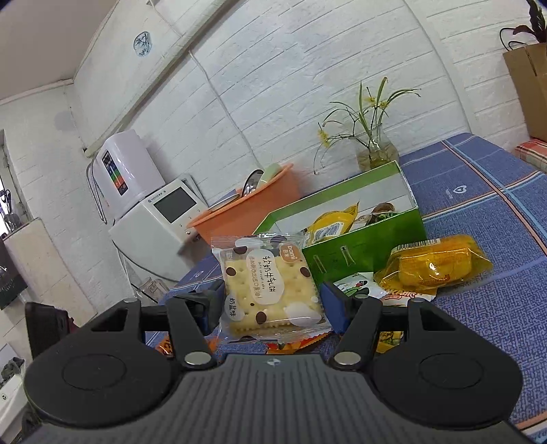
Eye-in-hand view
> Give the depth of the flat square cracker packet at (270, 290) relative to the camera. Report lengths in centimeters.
12.5 centimeters
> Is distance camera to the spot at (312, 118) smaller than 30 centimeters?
no
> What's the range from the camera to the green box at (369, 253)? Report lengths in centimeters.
27.2 centimeters
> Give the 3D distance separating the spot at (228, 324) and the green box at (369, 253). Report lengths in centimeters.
20.2 centimeters
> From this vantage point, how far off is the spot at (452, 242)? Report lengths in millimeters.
192 millimeters
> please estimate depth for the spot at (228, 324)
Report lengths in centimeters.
11.7 centimeters
